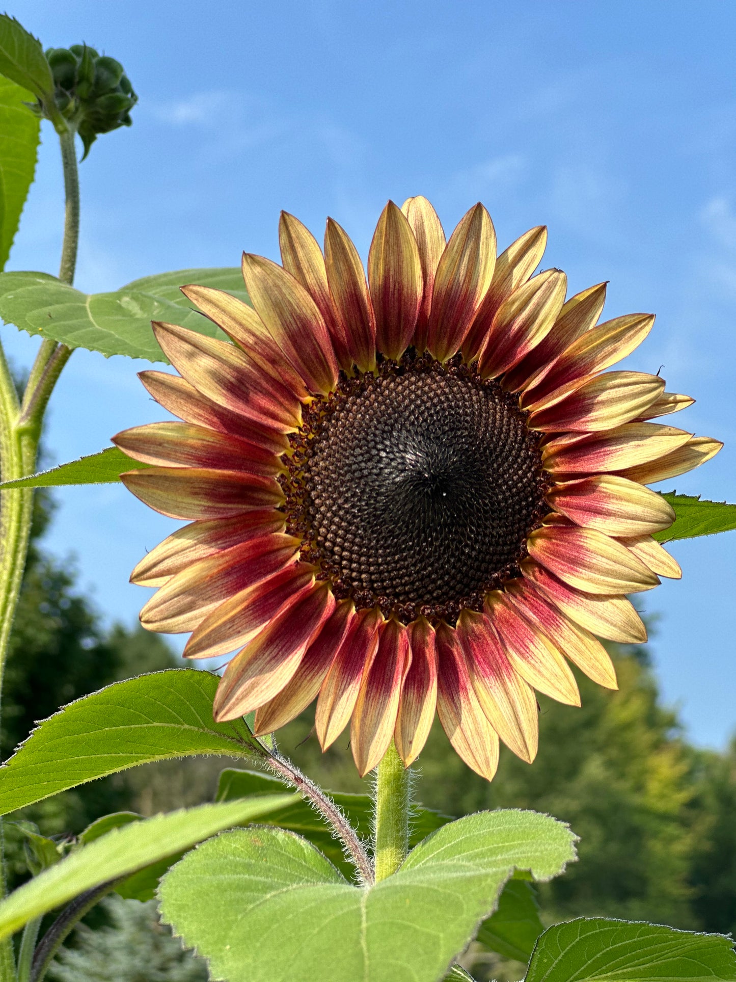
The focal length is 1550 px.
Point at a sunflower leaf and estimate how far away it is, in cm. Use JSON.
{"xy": [315, 821], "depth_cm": 52.6}
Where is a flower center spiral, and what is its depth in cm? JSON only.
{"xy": [416, 487], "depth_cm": 41.9}
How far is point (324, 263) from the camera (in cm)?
40.2
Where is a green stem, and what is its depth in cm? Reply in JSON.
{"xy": [391, 814], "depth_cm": 40.3}
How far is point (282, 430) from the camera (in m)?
0.419
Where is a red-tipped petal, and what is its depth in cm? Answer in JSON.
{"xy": [194, 448], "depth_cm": 39.7}
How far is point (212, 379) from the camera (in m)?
0.400
